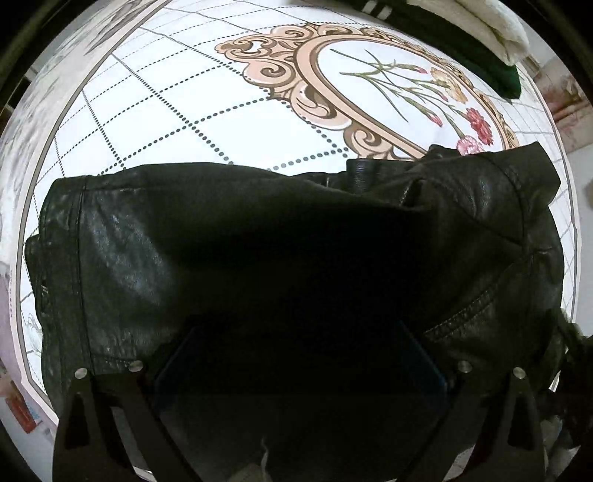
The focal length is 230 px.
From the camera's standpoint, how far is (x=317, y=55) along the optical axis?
14.9cm

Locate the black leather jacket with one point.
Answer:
(259, 241)

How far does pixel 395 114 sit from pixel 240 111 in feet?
0.399

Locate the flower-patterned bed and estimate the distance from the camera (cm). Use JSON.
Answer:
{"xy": [222, 93], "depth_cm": 13.6}

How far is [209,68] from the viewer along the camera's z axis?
13.7 cm

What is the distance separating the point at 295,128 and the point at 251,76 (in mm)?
68

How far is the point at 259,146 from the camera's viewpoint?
0.446 feet

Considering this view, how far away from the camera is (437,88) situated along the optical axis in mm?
160

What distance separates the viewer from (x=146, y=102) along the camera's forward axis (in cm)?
12.8

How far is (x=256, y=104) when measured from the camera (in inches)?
5.47

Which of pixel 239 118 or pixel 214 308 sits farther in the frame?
pixel 239 118

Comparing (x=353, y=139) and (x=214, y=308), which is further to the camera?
(x=353, y=139)

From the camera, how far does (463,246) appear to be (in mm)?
110

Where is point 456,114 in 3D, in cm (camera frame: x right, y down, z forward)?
(16.4, -14.0, 15.8)

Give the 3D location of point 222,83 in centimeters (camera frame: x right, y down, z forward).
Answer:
(-5.9, -13.2, 13.7)

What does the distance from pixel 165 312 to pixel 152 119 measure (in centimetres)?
14.3

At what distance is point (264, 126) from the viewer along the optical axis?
0.452 feet

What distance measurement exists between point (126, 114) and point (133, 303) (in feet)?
0.518
